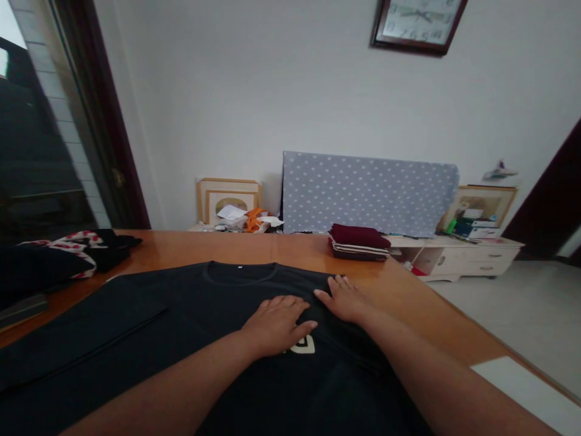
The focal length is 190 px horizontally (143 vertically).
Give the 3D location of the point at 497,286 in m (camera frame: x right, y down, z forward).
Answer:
(2.221, 0.981, 2.001)

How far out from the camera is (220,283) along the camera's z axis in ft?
1.600

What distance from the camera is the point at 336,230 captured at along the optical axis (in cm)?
70.4

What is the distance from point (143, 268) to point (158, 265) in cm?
3.9

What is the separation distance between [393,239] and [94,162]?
7.054ft

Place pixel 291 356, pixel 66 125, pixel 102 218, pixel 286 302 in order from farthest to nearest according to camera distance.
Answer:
pixel 102 218
pixel 66 125
pixel 286 302
pixel 291 356

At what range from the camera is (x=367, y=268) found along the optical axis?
62.1 centimetres

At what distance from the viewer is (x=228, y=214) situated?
4.945 feet

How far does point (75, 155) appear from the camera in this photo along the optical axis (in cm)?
118.3

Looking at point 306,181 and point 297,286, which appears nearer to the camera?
point 297,286

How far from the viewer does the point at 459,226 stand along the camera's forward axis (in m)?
1.789

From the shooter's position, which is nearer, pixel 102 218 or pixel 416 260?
pixel 102 218

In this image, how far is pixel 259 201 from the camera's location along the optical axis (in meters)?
1.581

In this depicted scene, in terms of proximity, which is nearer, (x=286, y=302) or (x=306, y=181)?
(x=286, y=302)

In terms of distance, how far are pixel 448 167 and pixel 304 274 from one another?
5.212 ft

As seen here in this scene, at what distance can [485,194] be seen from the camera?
6.099 ft

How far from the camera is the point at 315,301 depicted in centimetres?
43.0

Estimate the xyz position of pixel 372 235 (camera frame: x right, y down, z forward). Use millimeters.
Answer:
(292, 82, 676)

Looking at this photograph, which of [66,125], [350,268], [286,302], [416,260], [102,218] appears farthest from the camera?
[416,260]

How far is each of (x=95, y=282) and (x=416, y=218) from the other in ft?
6.143

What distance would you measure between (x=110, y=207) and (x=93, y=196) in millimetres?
153

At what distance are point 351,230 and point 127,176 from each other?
4.598 feet

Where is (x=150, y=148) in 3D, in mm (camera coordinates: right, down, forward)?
(-959, -624, 1368)
